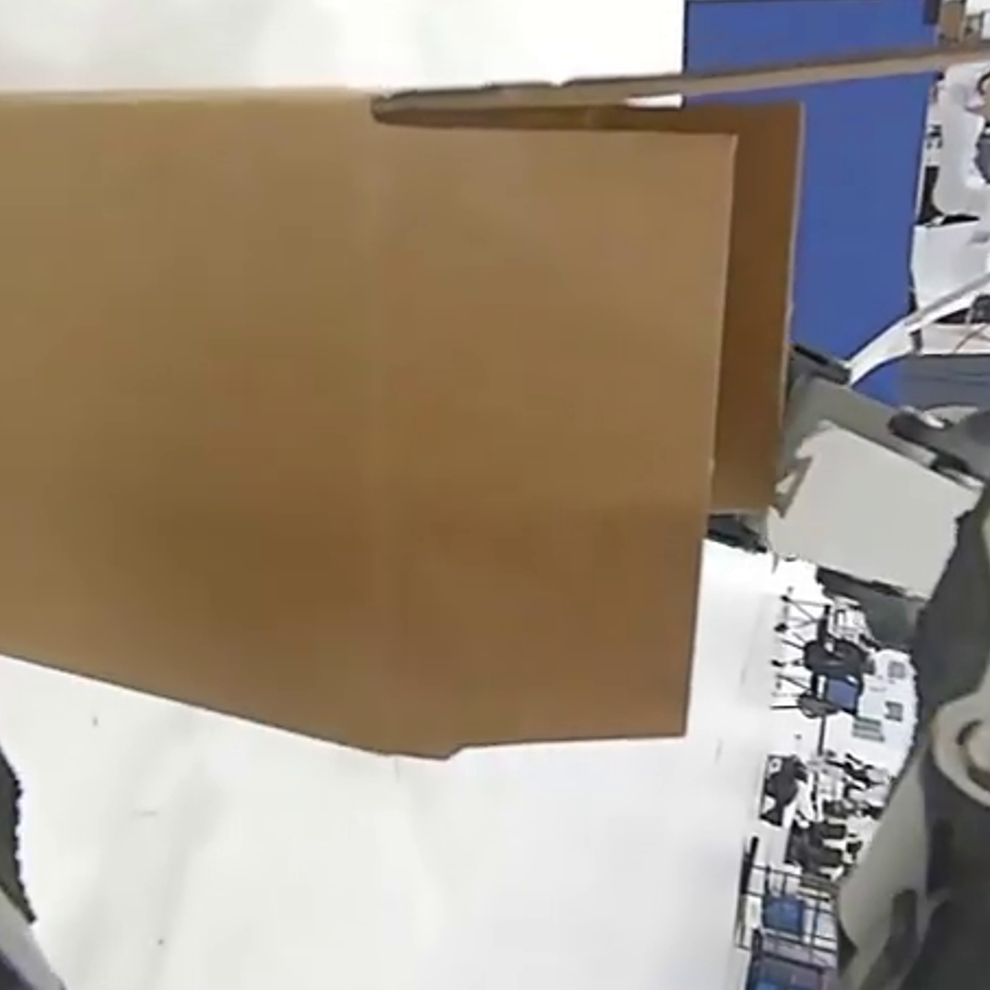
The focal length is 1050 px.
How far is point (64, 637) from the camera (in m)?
0.146
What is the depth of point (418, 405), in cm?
11.6
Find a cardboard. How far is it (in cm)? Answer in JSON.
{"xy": [352, 418], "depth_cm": 11.8}
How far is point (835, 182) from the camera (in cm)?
106.5
